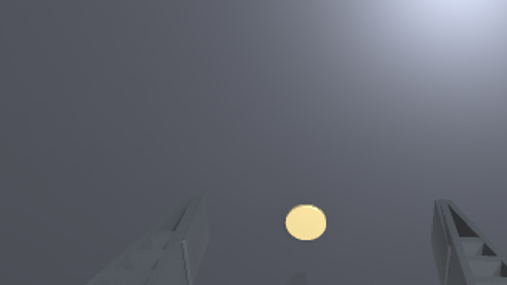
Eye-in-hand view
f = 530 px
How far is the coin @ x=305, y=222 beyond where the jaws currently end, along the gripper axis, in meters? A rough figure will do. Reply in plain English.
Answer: The coin @ x=305, y=222 lies ahead of the gripper tips, along the gripper axis, by 0.06 m.
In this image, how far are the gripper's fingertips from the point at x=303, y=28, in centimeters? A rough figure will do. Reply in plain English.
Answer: The Euclidean distance from the gripper fingertips to the point at x=303, y=28 is 8 cm.
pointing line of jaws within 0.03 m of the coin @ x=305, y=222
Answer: no
